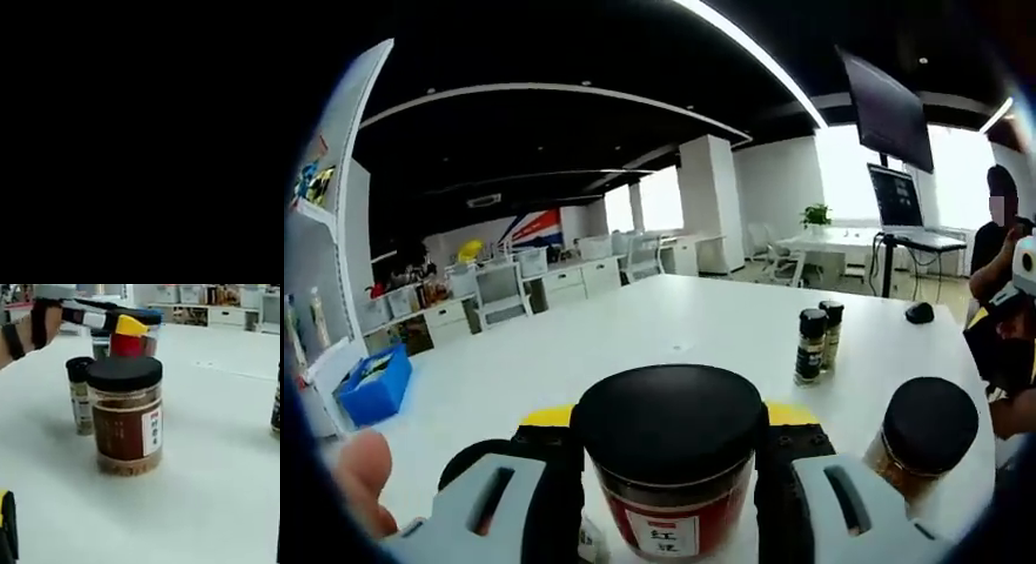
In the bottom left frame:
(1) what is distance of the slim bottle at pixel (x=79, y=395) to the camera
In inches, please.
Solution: Maybe 13.9 in.
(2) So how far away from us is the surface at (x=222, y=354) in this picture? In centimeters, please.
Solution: Looks like 73.2 cm.
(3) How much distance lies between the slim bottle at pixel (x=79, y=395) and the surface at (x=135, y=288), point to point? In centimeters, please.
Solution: Looks like 288.1 cm.
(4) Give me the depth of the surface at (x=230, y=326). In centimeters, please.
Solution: 230.5 cm or so.
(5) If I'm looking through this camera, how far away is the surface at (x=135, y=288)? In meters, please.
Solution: The surface at (x=135, y=288) sits about 2.765 m away.
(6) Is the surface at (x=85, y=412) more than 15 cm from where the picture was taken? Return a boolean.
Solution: True
